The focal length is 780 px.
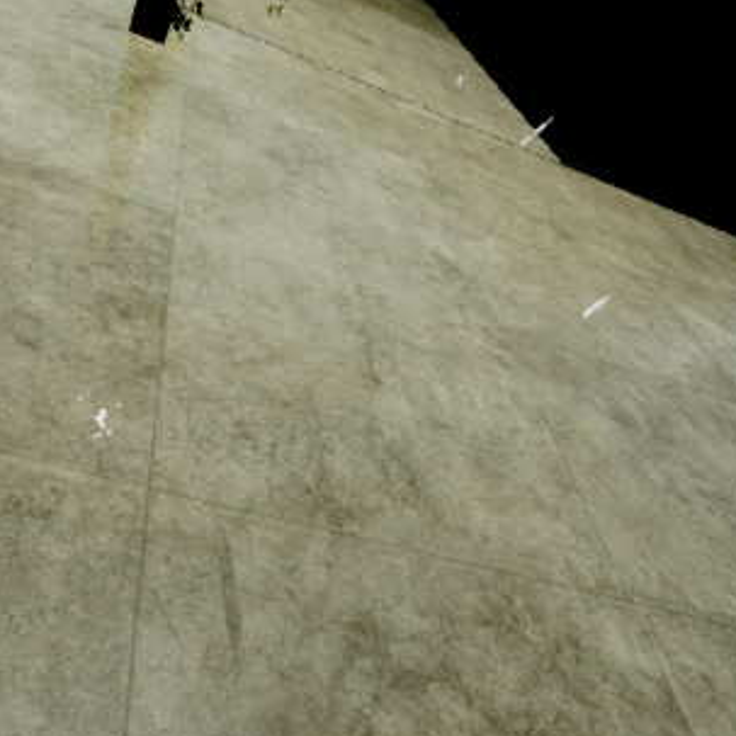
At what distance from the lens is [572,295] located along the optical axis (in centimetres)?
360

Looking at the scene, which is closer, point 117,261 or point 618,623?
point 618,623

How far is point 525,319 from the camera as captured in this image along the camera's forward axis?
3156 millimetres

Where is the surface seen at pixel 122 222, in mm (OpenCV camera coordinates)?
(-762, -443, 2353)

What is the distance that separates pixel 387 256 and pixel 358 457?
1.25 meters

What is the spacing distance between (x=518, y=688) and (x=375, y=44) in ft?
17.0

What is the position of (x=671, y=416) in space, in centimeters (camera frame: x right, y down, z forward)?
(110, 19, 305)

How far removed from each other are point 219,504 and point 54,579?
414 mm

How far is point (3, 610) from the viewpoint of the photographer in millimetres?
1193

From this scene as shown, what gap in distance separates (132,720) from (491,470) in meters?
1.30

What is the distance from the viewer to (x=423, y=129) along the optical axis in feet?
15.3

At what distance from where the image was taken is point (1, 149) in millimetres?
2364

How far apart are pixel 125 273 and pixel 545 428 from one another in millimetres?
1372

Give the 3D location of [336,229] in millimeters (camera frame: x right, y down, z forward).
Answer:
(-140, -517, 3026)

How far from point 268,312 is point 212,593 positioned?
42.5 inches

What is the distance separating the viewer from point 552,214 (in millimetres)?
4447

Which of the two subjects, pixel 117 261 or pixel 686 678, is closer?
pixel 686 678

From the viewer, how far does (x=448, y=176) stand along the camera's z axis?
4178 mm

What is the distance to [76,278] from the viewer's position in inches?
79.4

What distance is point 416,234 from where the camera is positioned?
3350 millimetres

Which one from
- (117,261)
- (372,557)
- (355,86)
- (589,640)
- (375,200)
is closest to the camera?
(372,557)

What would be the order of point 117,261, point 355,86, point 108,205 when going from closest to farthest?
point 117,261 < point 108,205 < point 355,86
